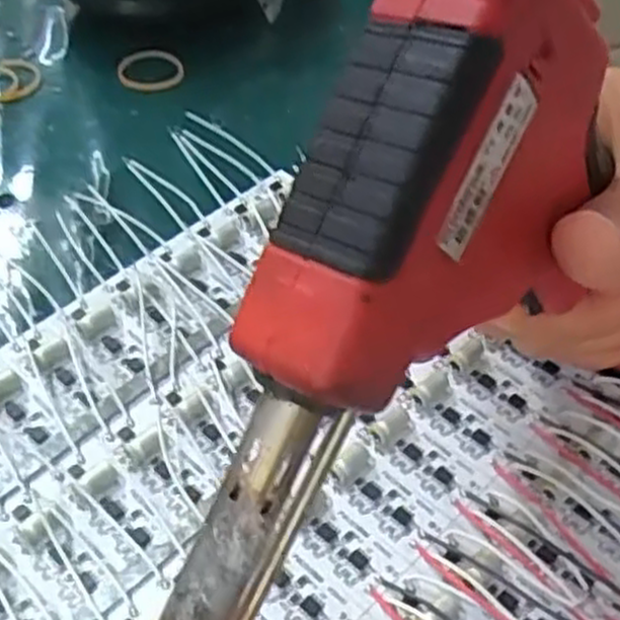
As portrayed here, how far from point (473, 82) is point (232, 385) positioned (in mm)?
133

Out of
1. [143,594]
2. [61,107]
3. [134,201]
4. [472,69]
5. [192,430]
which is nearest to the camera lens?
[472,69]

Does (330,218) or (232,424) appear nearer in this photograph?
(330,218)

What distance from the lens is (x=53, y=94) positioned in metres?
0.370

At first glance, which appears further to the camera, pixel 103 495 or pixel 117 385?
pixel 117 385

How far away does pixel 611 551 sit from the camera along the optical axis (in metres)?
0.212

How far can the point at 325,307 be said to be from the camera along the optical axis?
0.139 meters

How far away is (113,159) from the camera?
33.5cm

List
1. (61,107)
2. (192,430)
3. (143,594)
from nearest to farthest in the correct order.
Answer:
(143,594) < (192,430) < (61,107)

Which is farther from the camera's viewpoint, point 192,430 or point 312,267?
point 192,430

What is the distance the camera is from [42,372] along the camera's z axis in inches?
9.83

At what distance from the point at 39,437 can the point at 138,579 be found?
5.6cm

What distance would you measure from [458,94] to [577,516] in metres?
0.132

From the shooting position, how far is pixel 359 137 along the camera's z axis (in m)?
0.143

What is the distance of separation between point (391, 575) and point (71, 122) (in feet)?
0.794

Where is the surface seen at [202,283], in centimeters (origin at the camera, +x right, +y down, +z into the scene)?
(-3.7, -0.9, 27.8)

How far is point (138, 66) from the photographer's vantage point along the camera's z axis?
0.379 m

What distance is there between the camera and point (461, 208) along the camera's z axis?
0.147 m

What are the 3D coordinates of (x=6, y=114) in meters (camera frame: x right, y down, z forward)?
(-0.129, -0.082, 0.356)

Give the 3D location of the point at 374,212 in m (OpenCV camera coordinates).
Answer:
(0.011, -0.016, 0.139)

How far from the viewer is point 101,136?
346mm

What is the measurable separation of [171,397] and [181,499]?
3.5 cm
